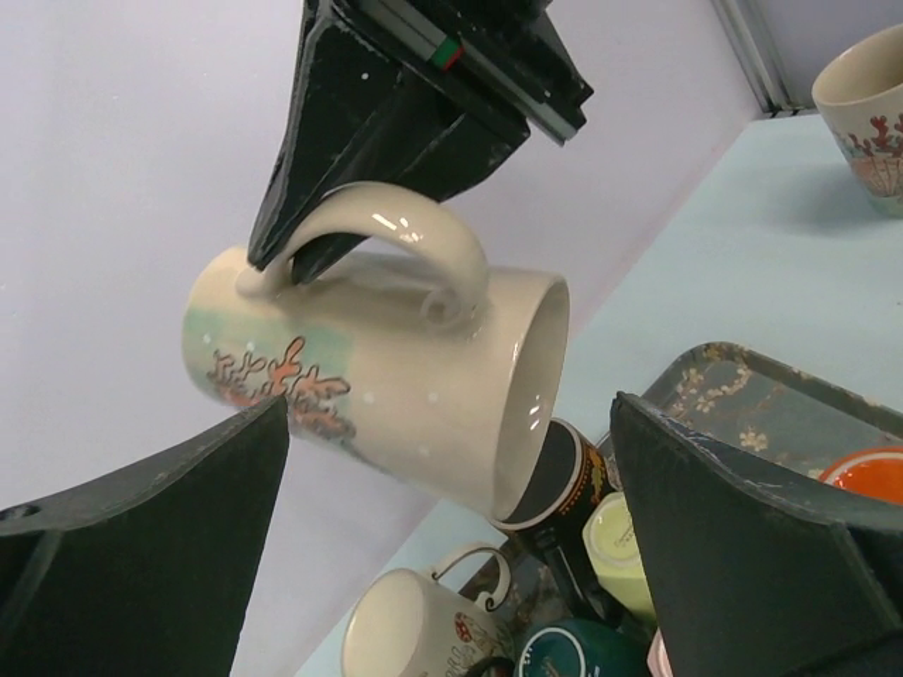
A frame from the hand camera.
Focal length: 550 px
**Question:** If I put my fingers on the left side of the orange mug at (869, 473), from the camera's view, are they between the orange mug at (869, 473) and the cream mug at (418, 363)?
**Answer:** yes

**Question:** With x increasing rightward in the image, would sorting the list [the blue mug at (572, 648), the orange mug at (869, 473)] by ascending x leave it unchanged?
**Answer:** yes

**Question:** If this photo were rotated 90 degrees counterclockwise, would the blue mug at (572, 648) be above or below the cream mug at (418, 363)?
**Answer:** above

